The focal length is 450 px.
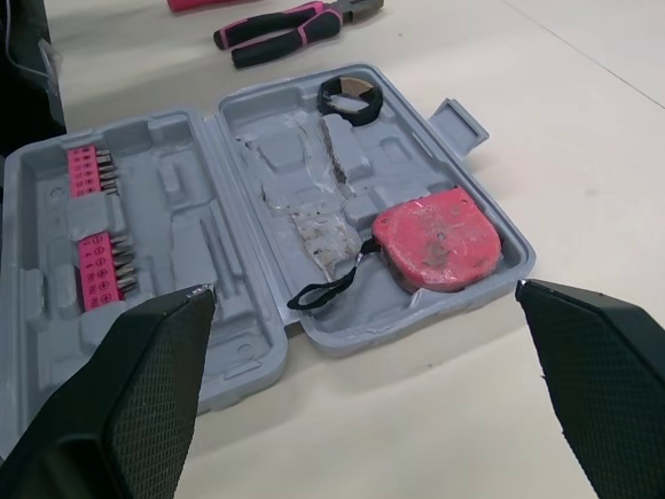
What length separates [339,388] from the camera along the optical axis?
0.662 feet

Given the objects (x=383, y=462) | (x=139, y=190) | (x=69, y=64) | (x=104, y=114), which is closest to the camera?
(x=383, y=462)

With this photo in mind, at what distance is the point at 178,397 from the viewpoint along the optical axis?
0.078 metres

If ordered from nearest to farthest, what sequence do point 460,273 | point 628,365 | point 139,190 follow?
point 628,365, point 460,273, point 139,190

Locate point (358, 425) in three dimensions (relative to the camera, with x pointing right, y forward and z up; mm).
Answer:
(11, 192, -75)

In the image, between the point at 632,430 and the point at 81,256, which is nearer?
the point at 632,430

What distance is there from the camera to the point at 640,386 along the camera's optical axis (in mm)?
64

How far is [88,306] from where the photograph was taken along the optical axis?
0.689 ft

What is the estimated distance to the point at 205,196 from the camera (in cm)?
26.2

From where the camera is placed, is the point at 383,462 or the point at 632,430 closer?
the point at 632,430

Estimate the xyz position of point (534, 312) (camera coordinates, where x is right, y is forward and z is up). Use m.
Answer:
(0.042, 0.095, -0.013)

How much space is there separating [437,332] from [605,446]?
147 mm

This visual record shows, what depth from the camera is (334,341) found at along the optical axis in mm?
195

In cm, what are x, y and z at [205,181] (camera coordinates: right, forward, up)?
(-7.6, 26.9, 4.0)

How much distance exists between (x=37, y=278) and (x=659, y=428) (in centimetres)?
24.8

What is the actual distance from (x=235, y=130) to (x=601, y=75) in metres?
0.287

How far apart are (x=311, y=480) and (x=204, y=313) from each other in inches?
4.56

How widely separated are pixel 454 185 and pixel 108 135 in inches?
8.63

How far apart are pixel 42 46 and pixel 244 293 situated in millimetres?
307

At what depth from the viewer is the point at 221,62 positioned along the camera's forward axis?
0.370 metres

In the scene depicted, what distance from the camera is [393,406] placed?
196 mm

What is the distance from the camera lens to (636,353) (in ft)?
0.214

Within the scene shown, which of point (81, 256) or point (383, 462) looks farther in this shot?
point (81, 256)
